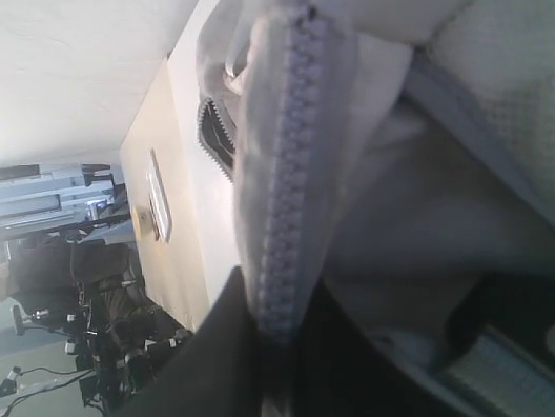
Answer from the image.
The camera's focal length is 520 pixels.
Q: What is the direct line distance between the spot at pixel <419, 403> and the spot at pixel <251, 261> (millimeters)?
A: approximately 37 millimeters
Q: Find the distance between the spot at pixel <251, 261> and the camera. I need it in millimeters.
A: approximately 94 millimeters
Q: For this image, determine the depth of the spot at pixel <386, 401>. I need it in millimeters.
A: approximately 69 millimeters
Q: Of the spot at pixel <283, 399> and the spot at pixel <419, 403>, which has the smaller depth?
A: the spot at pixel <419, 403>
